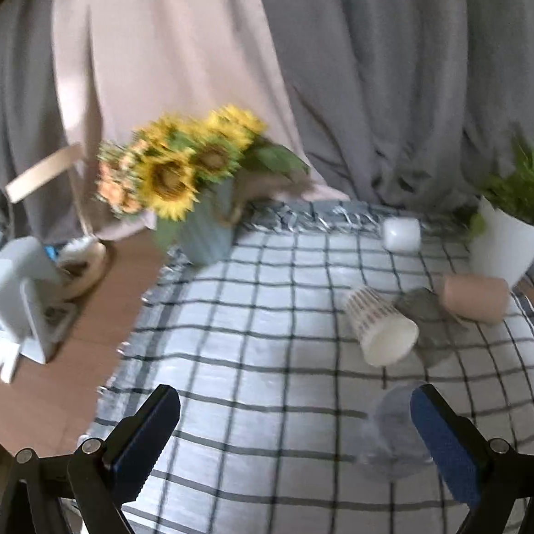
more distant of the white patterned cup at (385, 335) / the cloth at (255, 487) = white patterned cup
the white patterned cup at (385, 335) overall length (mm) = 106
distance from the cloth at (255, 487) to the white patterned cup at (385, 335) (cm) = 21.9
